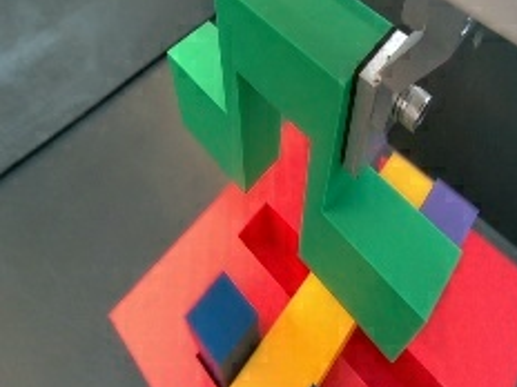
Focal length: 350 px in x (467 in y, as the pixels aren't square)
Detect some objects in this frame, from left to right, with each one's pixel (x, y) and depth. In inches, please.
1. yellow block: [402, 174]; 10.7 in
2. purple block: [444, 207]; 8.9 in

